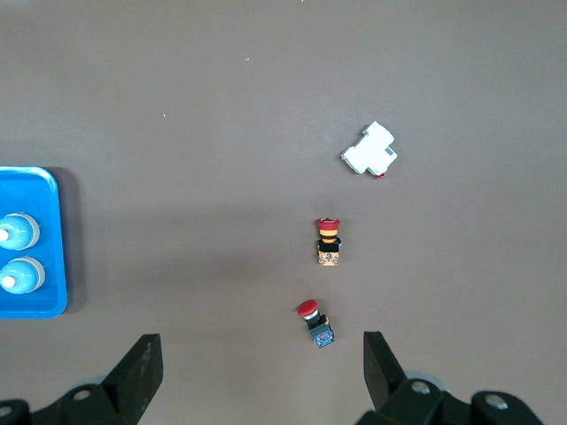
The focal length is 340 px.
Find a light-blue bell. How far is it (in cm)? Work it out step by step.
Location: (19, 227)
Opposite edges: (19, 213), (19, 249)
Apparent span = 249 - 213 = 36 px
Physical span ~ 6.0 cm
Distance from the camera = focal length * physical span / apparent span = 340 * 6.0 / 36 = 56.7 cm
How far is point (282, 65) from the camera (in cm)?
56.2
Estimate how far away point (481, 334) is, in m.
0.624
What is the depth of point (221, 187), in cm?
59.1
